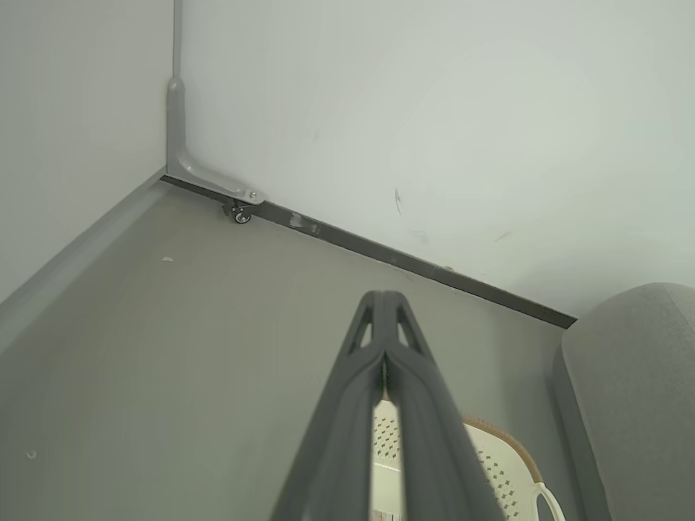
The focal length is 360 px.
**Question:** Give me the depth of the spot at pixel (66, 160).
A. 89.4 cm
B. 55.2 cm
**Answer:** B

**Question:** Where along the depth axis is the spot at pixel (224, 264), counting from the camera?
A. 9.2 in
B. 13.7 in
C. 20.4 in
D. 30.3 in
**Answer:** D

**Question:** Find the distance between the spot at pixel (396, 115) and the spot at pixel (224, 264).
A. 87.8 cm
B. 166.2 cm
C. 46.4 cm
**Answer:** C

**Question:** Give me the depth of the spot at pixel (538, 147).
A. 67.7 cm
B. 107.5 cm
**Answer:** A

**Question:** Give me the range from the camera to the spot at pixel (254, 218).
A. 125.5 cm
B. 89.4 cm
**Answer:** B

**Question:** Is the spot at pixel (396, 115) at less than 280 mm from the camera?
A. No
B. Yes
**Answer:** A

